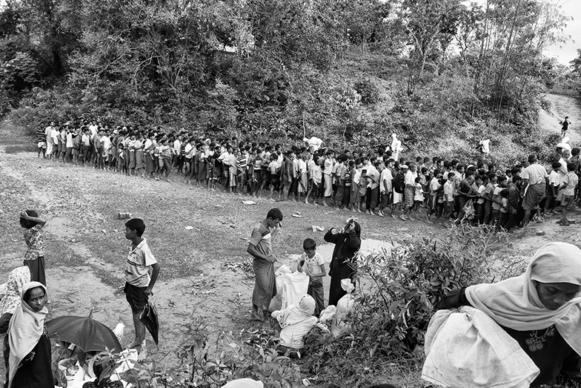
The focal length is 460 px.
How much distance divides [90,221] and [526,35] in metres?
17.9

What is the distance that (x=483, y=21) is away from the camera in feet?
66.1

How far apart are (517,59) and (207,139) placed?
45.0ft

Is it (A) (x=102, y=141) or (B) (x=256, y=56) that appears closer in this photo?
(A) (x=102, y=141)

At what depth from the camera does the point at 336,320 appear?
5.05 m

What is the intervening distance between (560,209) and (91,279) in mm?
9710

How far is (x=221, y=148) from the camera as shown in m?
14.7

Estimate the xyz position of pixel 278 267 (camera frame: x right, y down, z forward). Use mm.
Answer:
(-209, 1284, 8070)

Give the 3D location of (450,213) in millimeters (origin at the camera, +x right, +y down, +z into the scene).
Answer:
(4053, 487, 11414)

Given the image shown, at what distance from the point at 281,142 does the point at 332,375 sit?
47.4 feet

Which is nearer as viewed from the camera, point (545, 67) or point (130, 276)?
point (130, 276)

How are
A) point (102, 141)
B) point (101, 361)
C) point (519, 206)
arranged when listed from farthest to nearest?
point (102, 141) → point (519, 206) → point (101, 361)

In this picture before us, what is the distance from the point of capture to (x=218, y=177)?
14.0 meters

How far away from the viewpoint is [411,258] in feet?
15.6

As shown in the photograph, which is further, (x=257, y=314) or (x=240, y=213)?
(x=240, y=213)

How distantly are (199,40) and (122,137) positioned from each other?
643 cm

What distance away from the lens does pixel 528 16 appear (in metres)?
18.2

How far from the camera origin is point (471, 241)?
4.75 m

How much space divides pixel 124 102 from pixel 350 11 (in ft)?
35.3

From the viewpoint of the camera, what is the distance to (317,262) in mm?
5694

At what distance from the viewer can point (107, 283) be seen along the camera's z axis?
6.97m

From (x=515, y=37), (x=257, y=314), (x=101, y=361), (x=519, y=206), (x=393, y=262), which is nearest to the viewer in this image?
(x=101, y=361)

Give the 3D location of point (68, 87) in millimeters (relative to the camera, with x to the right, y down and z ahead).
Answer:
(-10810, -5211, 23044)
